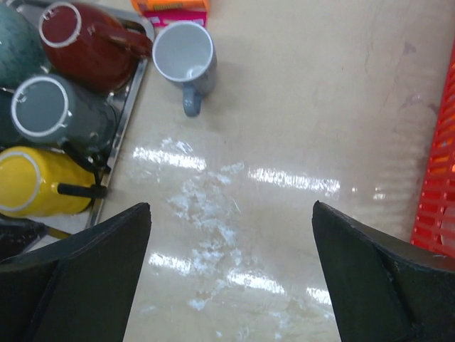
For alignment with the metal tray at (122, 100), is a left correction of the hand required? Write 1 for yes and 0 for no. 1
How much further along its pointing direction must the tool tip go to reach the level of the yellow mug at (43, 183)? Round it. Don't use digits. Eleven centimetres
which way to nudge the arm for the yellow mug at (43, 183), left or right Left
how much distance between gripper fingers and the red mug at (87, 44)
Round it. Don't use digits. Thirty-one centimetres
